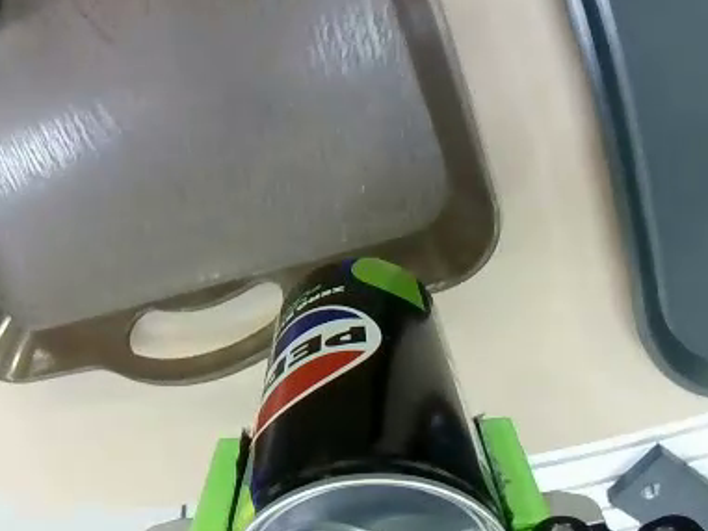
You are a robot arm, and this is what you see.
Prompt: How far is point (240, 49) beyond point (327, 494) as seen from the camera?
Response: Just about 16.4 centimetres.

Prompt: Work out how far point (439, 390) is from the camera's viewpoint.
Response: Somewhere near 13.2 centimetres.

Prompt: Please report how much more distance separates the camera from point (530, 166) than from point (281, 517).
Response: 16.7 centimetres, approximately.

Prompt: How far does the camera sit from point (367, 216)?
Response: Around 28.7 centimetres.

